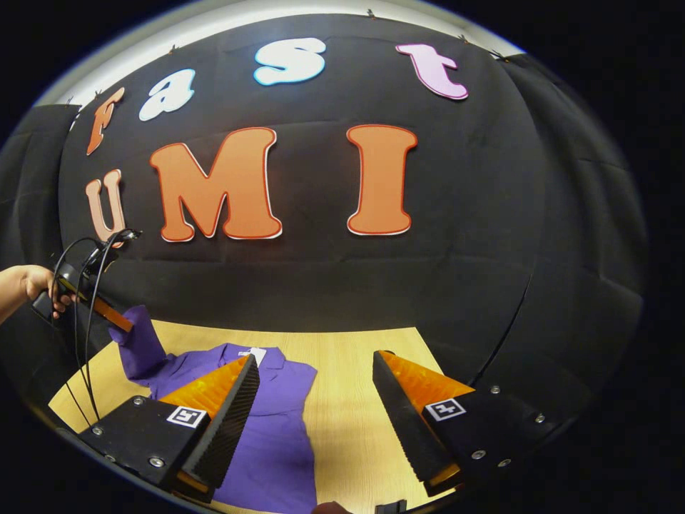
Q: Need the farther of the spot at pixel x=322, y=400 and the spot at pixel x=252, y=417 from the camera. Answer in JSON.
A: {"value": "spot at pixel x=322, y=400"}
Q: Between the spot at pixel x=349, y=121 and the spot at pixel x=457, y=262, which is further from where the shot was taken? Answer in JSON.
A: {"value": "spot at pixel x=457, y=262"}
Q: Say which is more distant from the camera: the spot at pixel x=358, y=232 or the spot at pixel x=285, y=435. Answer in JSON.
A: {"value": "spot at pixel x=358, y=232"}
Q: Camera-to-spot at pixel x=439, y=140 range (inches)? Answer in JSON.
A: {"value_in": 18.1}
Q: If I drew a straight line from the spot at pixel x=349, y=121 to the spot at pixel x=322, y=400, how long would it be (inches)? Answer in JSON.
A: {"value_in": 28.3}
